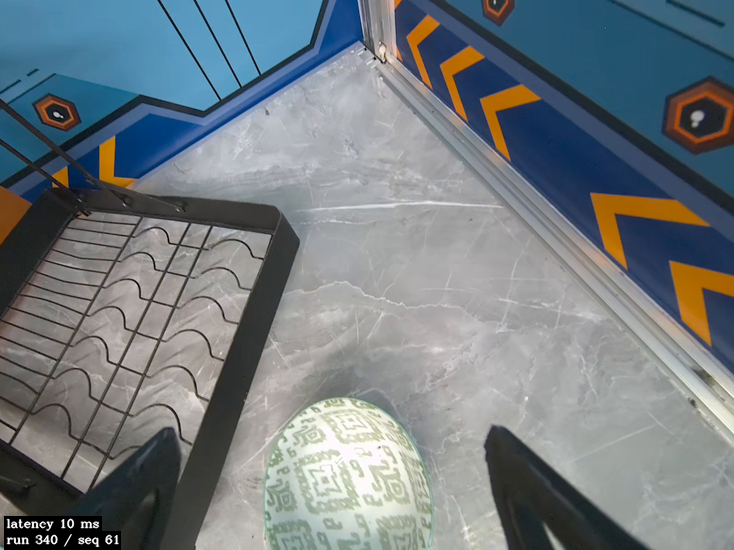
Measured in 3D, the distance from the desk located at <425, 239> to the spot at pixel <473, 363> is 12.4 centimetres.
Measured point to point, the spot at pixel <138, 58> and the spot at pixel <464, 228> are 45.4 centimetres apart.
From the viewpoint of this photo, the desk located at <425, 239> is 33.9 centimetres away.
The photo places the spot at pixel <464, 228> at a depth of 33.7 centimetres.
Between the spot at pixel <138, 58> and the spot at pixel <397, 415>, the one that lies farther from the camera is the spot at pixel <138, 58>.
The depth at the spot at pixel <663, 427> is 25.8 centimetres.
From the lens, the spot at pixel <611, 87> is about 26.5 centimetres away.
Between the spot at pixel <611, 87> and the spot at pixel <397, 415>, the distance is 30.5 centimetres.
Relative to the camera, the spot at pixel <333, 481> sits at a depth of 23.4 centimetres.
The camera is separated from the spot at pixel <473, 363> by 28.9 centimetres.
